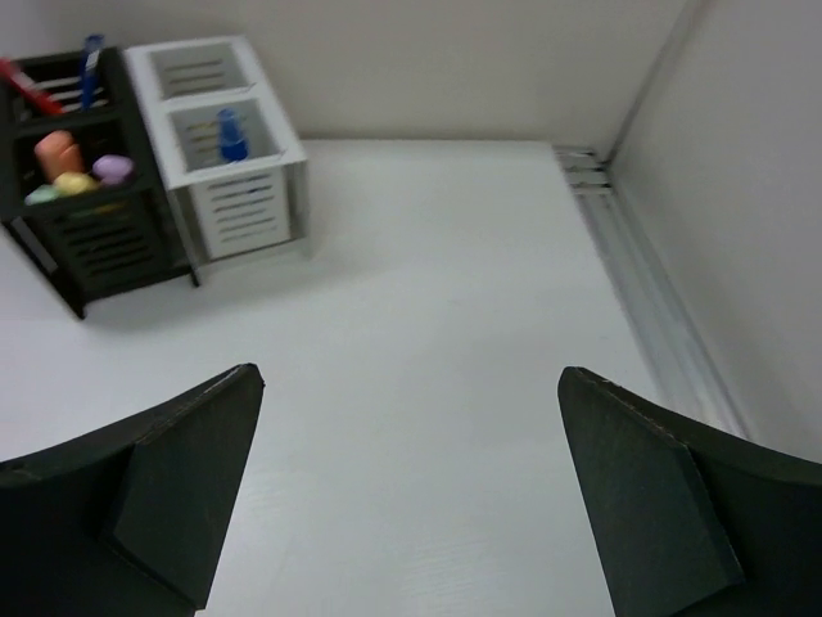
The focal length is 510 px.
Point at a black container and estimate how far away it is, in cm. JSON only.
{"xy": [104, 243], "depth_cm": 39.7}
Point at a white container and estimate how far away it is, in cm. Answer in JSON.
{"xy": [235, 208], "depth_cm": 42.2}
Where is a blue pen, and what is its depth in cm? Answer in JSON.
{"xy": [93, 48], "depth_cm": 43.3}
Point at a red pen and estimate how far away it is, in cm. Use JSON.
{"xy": [23, 86], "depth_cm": 42.1}
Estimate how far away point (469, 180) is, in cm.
60.1
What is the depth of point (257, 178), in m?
0.404
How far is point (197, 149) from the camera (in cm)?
45.0
